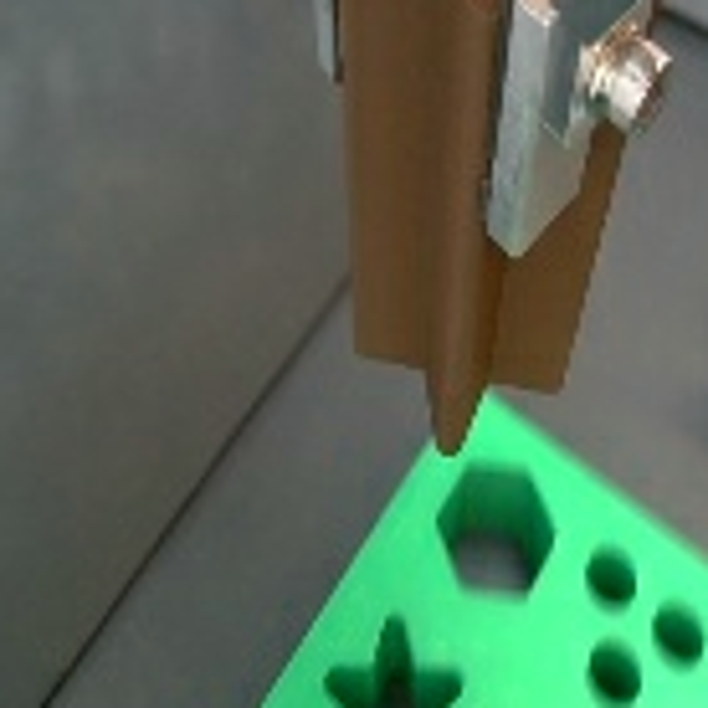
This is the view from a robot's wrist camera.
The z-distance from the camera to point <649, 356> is 46.0 cm.
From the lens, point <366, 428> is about 45.1 cm away.
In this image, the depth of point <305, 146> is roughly 47.6 cm.
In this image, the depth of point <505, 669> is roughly 33.5 cm.
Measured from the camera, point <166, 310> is 42.6 cm away.
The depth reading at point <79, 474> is 40.0 cm.
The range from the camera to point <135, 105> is 41.9 cm.
